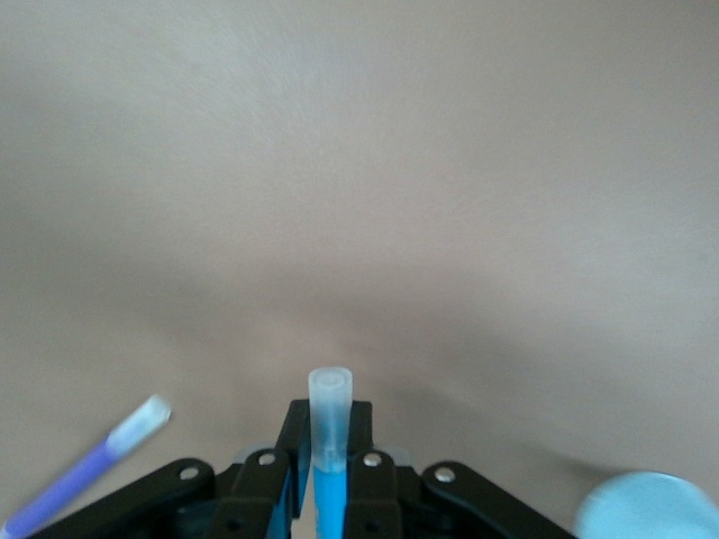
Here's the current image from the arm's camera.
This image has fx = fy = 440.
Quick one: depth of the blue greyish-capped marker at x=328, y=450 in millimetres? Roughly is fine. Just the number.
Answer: 156
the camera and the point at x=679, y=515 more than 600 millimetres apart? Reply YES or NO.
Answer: NO
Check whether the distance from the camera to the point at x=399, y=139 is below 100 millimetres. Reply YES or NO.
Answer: NO
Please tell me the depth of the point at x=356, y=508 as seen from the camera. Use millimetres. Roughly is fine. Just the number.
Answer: 93
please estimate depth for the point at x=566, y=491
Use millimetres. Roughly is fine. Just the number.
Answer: 269
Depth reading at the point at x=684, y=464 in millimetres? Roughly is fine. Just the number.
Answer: 265
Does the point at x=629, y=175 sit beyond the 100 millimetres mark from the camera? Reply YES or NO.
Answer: YES
